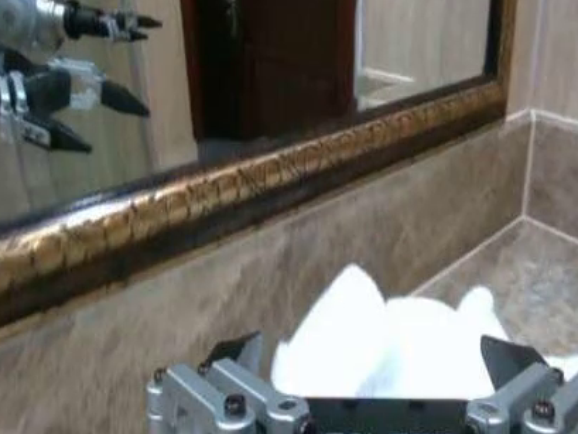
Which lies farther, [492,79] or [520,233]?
[520,233]

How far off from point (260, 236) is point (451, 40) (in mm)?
444

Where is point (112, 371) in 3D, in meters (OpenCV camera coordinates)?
(-0.112, 0.074, 0.315)

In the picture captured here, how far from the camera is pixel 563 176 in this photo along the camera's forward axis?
1.832ft

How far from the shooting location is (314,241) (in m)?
0.393

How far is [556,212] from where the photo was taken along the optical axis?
1.882ft

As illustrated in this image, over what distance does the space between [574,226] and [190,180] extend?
19.85 inches

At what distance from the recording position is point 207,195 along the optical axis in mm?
318

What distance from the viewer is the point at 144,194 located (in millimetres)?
297

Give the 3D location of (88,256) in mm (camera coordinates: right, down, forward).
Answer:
(-115, 17, 284)

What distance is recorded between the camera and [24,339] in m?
0.281

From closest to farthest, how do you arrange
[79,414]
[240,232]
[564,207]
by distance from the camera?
[79,414], [240,232], [564,207]

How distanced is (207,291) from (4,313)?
11.9 cm

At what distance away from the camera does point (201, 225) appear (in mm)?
324

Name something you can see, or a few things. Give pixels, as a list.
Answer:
- towel (414, 338)

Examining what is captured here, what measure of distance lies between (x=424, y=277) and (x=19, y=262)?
382 millimetres

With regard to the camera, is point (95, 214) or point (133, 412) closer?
point (95, 214)

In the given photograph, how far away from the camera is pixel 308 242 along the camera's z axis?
1.276ft
